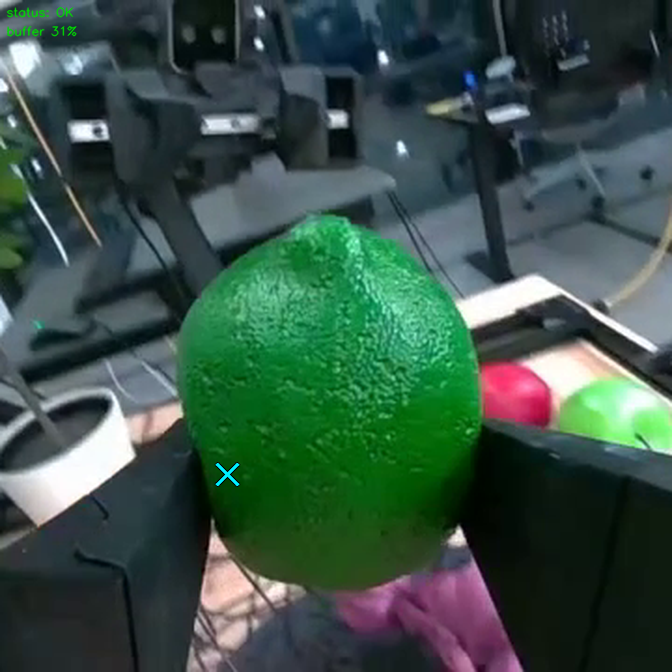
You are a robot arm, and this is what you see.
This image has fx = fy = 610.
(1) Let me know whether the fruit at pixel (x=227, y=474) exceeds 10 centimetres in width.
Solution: nope
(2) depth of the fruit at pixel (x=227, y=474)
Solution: 9 centimetres
